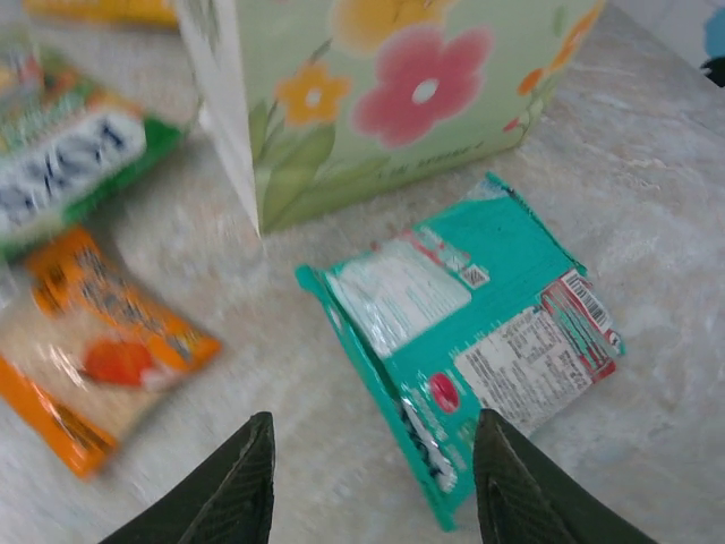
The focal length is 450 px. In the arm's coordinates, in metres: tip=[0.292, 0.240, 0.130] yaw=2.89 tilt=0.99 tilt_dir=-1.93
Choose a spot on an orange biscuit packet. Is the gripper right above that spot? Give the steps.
Orange biscuit packet: pixel (94, 351)
Spot straight below the gripper: (334, 485)
Offset right in the image: about -0.111 m
Offset up in the image: about 0.051 m
Image right, in the arm's axes = (cos(yaw), sin(yaw)) = (cos(2.89), sin(2.89)) = (-0.969, 0.249)
Image up, in the arm's axes = (-sin(yaw), cos(yaw)) = (-0.249, -0.969)
Move = offset right * image right + offset up * image up = -0.111 * (-0.969, 0.249) + 0.051 * (-0.249, -0.969) = (0.095, -0.077) m
Target = tip + move = (0.292, 0.240) + (0.095, -0.077) = (0.387, 0.163) m
Length of the move = sqrt(0.095^2 + (-0.077)^2) = 0.122 m
Lined up (within 0.02 m)? 0.122 >= 0.02, so no
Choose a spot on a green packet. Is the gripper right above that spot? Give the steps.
Green packet: pixel (467, 312)
Spot straight below the gripper: (334, 485)
Offset right in the image: about 0.059 m
Offset up in the image: about 0.074 m
Image right, in the arm's axes = (cos(yaw), sin(yaw)) = (cos(2.89), sin(2.89)) = (-0.969, 0.249)
Image up, in the arm's axes = (-sin(yaw), cos(yaw)) = (-0.249, -0.969)
Move = offset right * image right + offset up * image up = 0.059 * (-0.969, 0.249) + 0.074 * (-0.249, -0.969) = (-0.076, -0.057) m
Target = tip + move = (0.292, 0.240) + (-0.076, -0.057) = (0.216, 0.183) m
Length of the move = sqrt((-0.076)^2 + (-0.057)^2) = 0.095 m
Lined up (within 0.02 m)? 0.095 >= 0.02, so no
